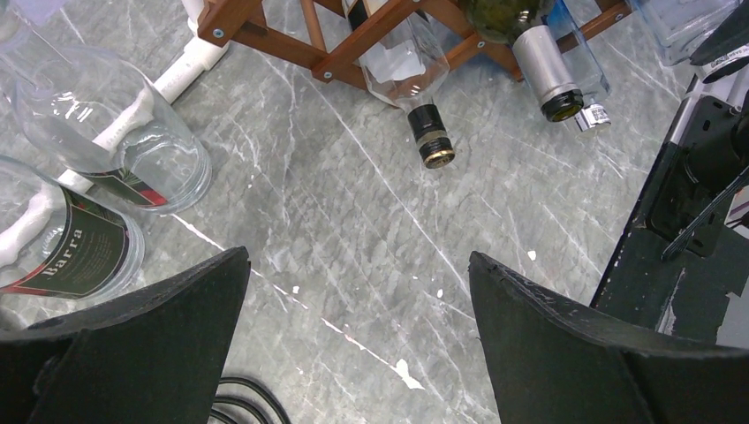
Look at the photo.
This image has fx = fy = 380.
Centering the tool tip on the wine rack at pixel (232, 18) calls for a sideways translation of 9.6 cm to the left.
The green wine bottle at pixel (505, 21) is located 24.7 cm from the end effector's fingertips.
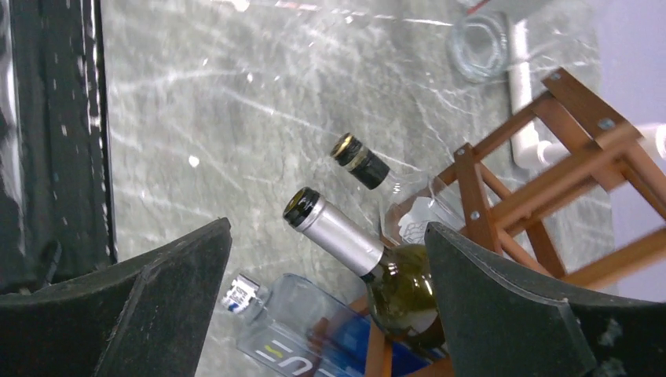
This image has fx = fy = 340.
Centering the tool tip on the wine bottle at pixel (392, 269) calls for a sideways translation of 4.2 cm to the right.
